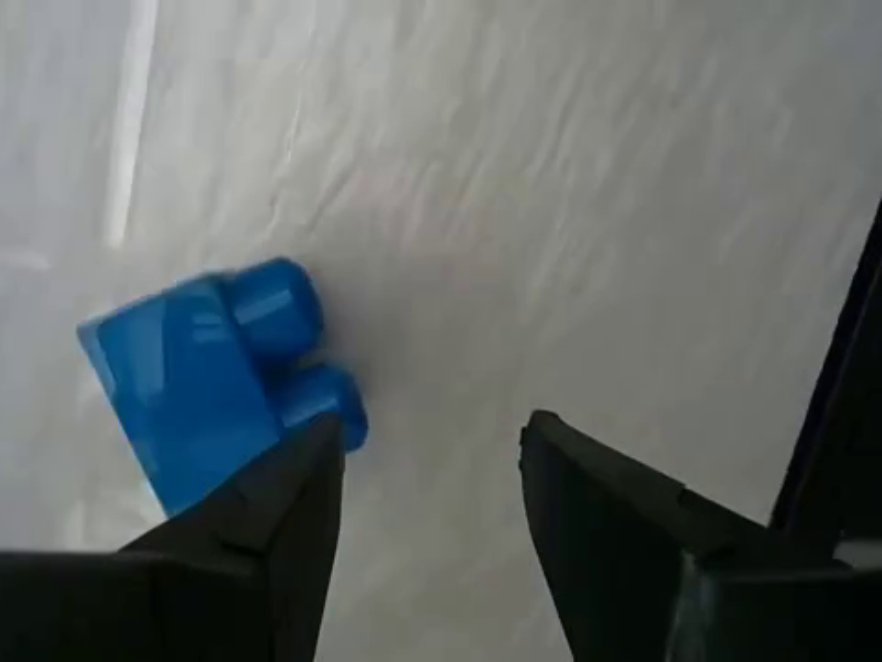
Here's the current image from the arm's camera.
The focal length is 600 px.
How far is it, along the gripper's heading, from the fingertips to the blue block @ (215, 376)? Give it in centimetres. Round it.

The approach depth from the fingertips to the blue block @ (215, 376) is about 4 cm.

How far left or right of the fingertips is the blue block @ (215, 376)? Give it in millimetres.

The left-right offset of the blue block @ (215, 376) with respect to the end effector is 46 mm to the left.

